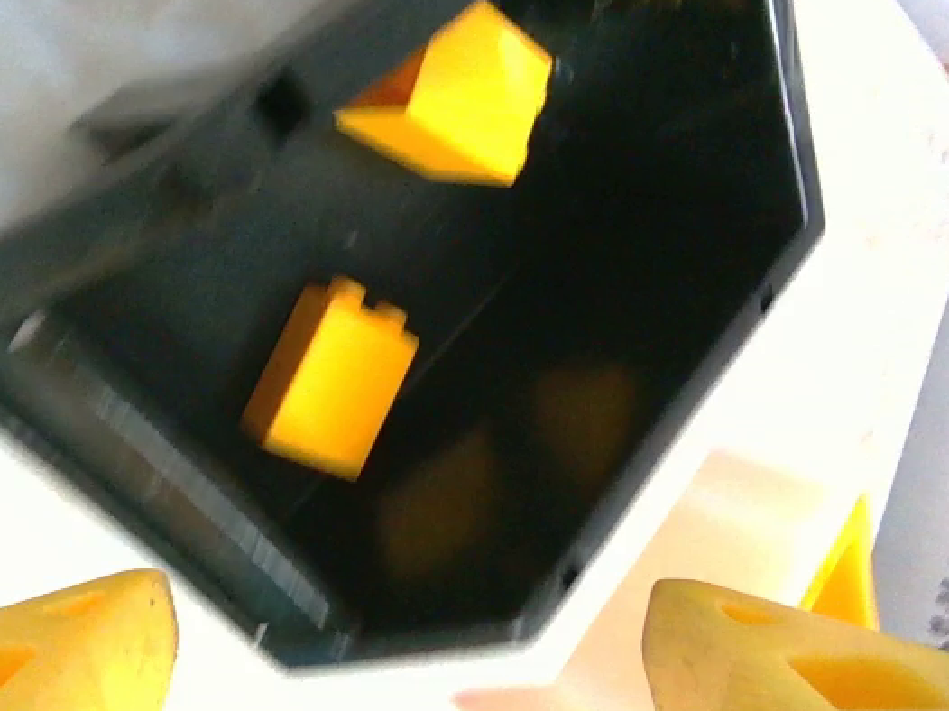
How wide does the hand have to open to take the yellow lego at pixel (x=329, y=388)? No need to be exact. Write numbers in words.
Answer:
three centimetres
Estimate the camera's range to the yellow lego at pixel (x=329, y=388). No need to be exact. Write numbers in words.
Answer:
eighteen centimetres
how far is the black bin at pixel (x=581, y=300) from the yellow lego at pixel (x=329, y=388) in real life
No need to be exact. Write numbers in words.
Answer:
eight centimetres
